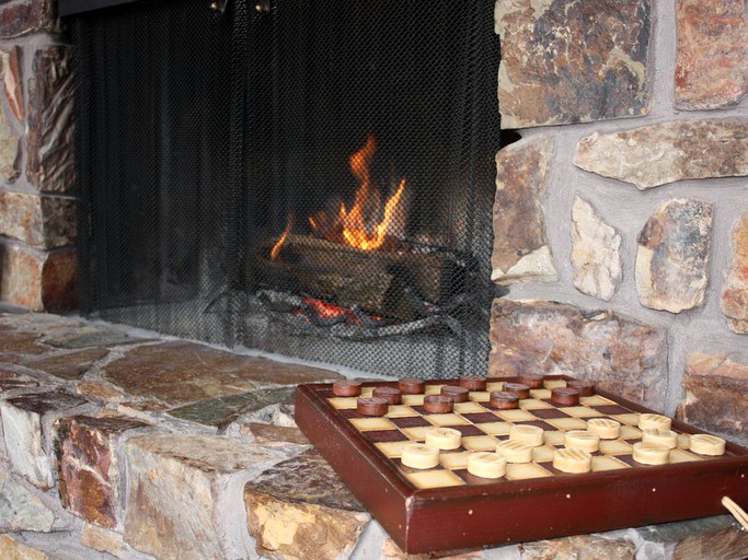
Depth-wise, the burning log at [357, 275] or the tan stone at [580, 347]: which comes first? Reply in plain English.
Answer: Of the burning log at [357, 275] and the tan stone at [580, 347], the one in front from the camera's view is the tan stone.
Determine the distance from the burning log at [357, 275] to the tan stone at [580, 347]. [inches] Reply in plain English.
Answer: The burning log at [357, 275] and the tan stone at [580, 347] are 21.6 inches apart.
